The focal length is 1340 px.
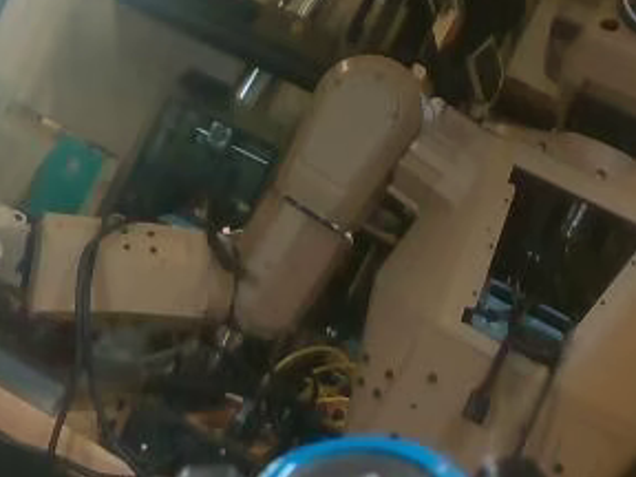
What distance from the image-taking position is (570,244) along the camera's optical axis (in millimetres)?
1103

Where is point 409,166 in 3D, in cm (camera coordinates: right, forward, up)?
(7.8, 114.4, 6.1)

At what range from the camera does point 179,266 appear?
1.179 meters

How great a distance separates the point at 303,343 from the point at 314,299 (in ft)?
0.392

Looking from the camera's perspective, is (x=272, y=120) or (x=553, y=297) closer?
(x=553, y=297)

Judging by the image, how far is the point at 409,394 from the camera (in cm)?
109.6

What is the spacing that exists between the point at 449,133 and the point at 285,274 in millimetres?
197

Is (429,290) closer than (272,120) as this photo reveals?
Yes

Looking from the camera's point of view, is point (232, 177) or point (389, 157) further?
point (232, 177)

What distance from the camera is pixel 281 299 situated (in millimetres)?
1211

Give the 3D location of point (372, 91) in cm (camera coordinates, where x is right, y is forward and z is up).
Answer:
(4.6, 113.0, 12.4)

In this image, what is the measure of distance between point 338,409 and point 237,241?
0.195m

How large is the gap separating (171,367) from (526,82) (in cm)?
307.9

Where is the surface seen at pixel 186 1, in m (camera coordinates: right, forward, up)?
(-0.304, 3.084, 0.550)

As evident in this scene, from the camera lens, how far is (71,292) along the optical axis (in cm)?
113.9

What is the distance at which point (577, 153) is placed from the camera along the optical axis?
1.119 meters

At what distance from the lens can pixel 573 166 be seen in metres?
1.110

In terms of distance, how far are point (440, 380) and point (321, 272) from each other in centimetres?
18.0

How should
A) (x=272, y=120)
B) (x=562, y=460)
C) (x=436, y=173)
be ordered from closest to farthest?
(x=562, y=460), (x=436, y=173), (x=272, y=120)

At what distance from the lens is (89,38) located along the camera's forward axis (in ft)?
11.765

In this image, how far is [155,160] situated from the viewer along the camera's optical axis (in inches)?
129.28

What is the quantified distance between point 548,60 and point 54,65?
1.582 m

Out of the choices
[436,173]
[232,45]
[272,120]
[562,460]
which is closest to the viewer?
[562,460]
